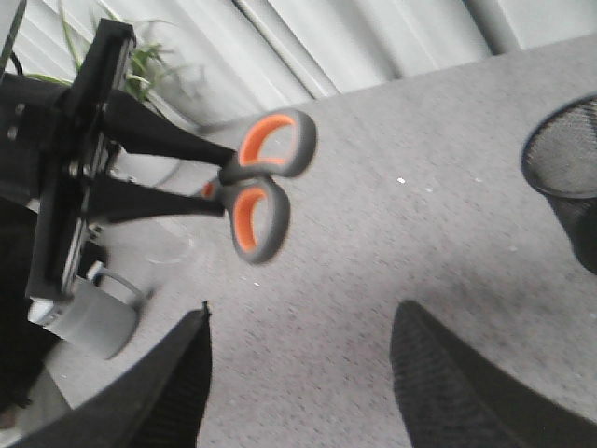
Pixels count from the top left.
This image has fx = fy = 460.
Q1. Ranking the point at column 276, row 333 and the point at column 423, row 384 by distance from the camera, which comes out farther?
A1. The point at column 276, row 333.

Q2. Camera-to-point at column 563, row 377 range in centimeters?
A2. Roughly 29.6 cm.

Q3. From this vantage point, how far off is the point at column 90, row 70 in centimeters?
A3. About 24.6 cm.

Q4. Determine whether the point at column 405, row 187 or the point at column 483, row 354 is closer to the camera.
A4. Looks like the point at column 483, row 354.

